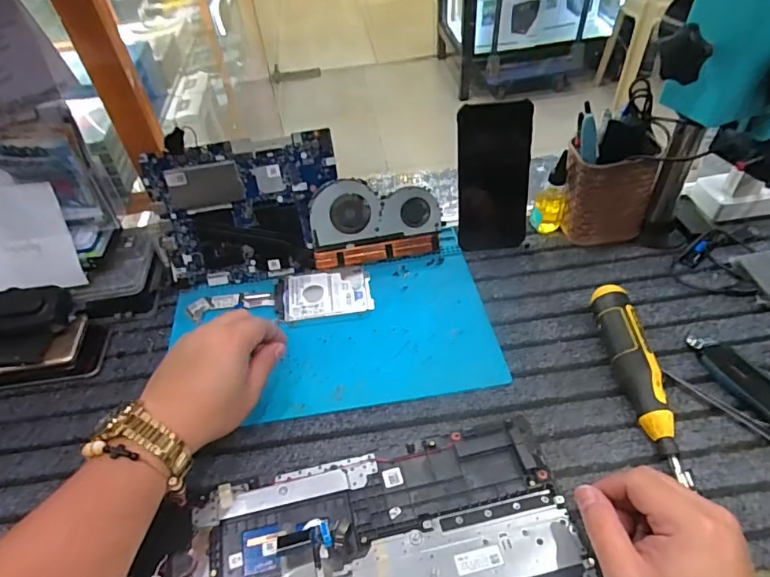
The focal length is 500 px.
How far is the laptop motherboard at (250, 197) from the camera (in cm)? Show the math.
Edges: (140, 177), (337, 177)
Physical size across the line of sight ≈ 22.4 cm
Size in pixels = 337 − 140 = 197 px
Distance from the camera = focal length × physical size / size in pixels = 500 × 22.4 / 197 = 56.9 cm
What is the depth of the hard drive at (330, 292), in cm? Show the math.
Edges: (275, 301), (370, 289)
Physical size across the line of sight ≈ 11.0 cm
Size in pixels = √((370 − 275)² + (301 − 289)²) = 96 px
Distance from the camera = focal length × physical size / size in pixels = 500 × 11.0 / 96 = 57.3 cm
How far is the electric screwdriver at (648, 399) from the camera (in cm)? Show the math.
Edges: (599, 286), (688, 487)
Physical size across the line of sight ≈ 20.1 cm
Size in pixels = √((688 − 599)² + (487 − 286)²) = 220 px
Distance from the camera = focal length × physical size / size in pixels = 500 × 20.1 / 220 = 45.7 cm
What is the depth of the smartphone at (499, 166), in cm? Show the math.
Edges: (495, 102), (496, 249)
Physical size across the line of sight ≈ 17.0 cm
Size in pixels = √((496 − 495)² + (249 − 102)²) = 147 px
Distance from the camera = focal length × physical size / size in pixels = 500 × 17.0 / 147 = 57.8 cm
